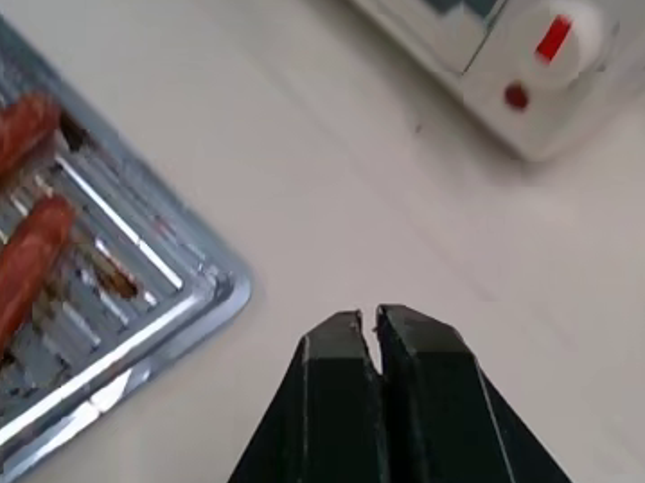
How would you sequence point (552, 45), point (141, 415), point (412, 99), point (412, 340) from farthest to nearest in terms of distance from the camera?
point (412, 99) > point (552, 45) > point (141, 415) > point (412, 340)

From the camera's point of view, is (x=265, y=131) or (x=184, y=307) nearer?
(x=184, y=307)

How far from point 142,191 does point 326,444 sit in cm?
21.9

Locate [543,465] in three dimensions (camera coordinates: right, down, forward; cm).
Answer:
(2.1, 2.1, 6.6)

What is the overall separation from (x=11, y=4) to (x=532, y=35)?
0.220 meters

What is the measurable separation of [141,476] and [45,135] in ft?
0.442

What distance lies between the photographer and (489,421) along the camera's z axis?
6.9cm

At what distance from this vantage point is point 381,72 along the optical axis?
1.192 ft

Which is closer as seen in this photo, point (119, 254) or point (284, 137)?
point (119, 254)

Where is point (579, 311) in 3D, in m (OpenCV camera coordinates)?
(0.113, 0.031, 0.309)

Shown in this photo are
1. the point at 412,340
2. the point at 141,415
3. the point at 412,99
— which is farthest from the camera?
the point at 412,99

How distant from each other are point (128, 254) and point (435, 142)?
0.163 meters

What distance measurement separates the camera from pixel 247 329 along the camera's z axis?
251 mm

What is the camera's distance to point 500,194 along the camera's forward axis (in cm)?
33.8

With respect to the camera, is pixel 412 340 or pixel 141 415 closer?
pixel 412 340

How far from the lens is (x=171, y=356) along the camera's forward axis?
23.2 centimetres

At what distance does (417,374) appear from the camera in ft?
0.241

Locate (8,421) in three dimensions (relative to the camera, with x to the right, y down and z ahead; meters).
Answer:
(-0.091, 0.052, 0.205)

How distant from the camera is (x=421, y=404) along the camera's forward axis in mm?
69

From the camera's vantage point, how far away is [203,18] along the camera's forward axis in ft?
1.140

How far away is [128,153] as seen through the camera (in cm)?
27.7

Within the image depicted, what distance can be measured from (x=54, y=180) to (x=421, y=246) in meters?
0.149

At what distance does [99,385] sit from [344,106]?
0.597 ft
